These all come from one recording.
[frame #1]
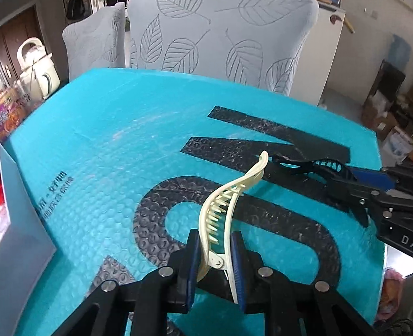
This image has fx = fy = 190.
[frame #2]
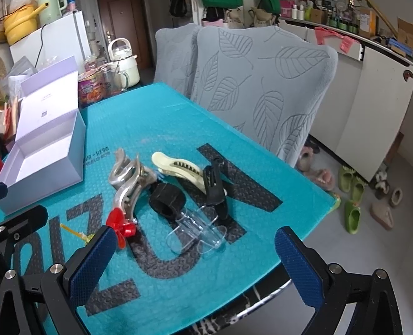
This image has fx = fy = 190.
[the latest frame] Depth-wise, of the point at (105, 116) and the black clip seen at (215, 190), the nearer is the black clip seen at (215, 190).
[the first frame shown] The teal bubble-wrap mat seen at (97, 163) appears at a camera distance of 17.8 centimetres.
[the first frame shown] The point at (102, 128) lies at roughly 21.3 centimetres from the camera.
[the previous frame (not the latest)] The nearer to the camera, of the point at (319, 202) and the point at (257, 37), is the point at (319, 202).
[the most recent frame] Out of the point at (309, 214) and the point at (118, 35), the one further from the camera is the point at (118, 35).
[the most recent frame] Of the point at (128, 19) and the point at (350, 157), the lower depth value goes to the point at (350, 157).
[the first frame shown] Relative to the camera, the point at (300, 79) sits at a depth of 115.8 centimetres.
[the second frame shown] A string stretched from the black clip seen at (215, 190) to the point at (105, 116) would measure 39.5 centimetres.
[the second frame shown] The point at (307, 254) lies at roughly 7.5 centimetres from the camera.
